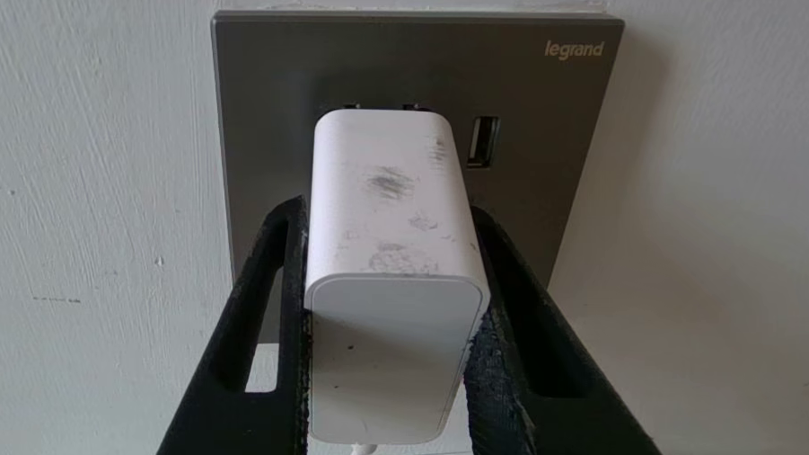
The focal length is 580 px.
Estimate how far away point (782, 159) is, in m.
0.15
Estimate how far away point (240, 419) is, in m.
0.07
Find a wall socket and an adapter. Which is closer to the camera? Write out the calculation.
Wall socket: at (417, 92), depth ≈ 12.9 cm
Adapter: at (392, 271), depth ≈ 9.3 cm
Comparison: 9.3 < 12.9
Closer to the camera: adapter
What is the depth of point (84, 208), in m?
0.15
